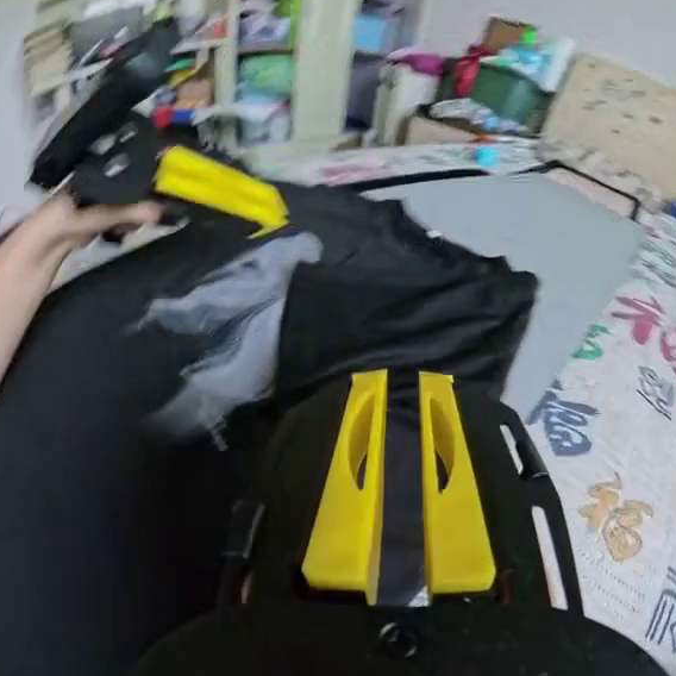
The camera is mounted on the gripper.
Distance of the point at x=456, y=151 from camera < 730 millimetres? no
From this vantage point, how far off is the point at x=633, y=627? Use millimeters. A rough figure will do. Leave out the unit. 129
how far past the point at x=664, y=236 is the point at x=582, y=173, depth-wise
Use millimeters. A rough figure will do. Leave out the unit. 425
Which object, the point at x=615, y=270 or the point at x=176, y=275, has more distance to the camera? point at x=615, y=270
